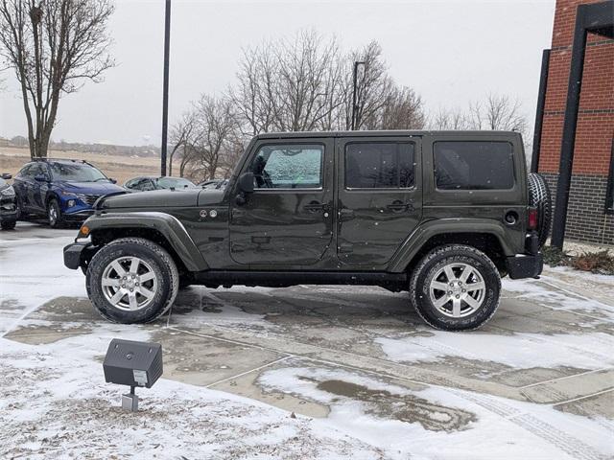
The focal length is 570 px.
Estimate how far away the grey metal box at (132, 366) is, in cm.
317.4
